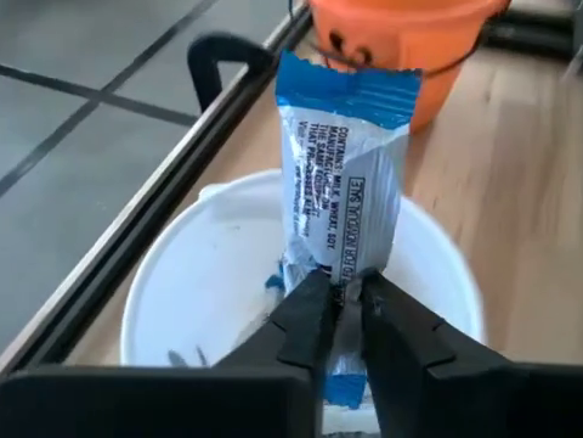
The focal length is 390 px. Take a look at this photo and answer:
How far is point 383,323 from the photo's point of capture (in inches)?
3.10

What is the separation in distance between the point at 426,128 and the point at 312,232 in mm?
328

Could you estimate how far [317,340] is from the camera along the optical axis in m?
0.068

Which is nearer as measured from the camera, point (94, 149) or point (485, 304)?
point (485, 304)

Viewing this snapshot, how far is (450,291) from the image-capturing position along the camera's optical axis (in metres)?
0.170

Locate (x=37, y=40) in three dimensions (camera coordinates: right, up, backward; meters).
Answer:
(-1.434, 1.005, -2.283)

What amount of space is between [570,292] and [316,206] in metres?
0.271

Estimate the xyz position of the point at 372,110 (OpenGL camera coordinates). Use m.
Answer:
(0.019, 0.025, -0.090)

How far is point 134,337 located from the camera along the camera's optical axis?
161mm

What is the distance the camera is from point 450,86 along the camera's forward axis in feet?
1.096

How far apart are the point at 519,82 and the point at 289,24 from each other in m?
0.274

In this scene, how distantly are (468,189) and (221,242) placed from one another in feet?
0.756

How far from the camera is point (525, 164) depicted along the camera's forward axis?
0.346 meters

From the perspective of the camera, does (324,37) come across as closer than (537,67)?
Yes

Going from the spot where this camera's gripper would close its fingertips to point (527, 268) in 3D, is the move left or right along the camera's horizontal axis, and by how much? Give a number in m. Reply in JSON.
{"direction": "right", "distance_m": 0.163}

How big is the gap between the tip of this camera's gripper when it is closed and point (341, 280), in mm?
14

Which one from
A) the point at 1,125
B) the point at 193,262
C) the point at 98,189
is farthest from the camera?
the point at 1,125

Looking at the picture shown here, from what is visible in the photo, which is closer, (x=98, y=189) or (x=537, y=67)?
(x=537, y=67)

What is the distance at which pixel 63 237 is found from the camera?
1.434 meters

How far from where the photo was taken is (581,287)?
10.79 inches

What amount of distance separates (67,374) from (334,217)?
6.7 cm

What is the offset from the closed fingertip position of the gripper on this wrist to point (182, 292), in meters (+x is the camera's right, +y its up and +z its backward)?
(-0.070, -0.017, -0.090)

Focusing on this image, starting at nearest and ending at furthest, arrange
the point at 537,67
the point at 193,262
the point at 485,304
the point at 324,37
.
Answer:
the point at 193,262
the point at 485,304
the point at 324,37
the point at 537,67

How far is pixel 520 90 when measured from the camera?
16.01 inches

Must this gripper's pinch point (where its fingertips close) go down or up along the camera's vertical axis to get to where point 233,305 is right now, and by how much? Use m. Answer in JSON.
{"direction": "down", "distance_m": 0.032}

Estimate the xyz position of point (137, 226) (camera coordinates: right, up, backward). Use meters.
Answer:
(-0.122, -0.006, -0.320)

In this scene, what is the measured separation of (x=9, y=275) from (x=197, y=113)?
95.1 cm
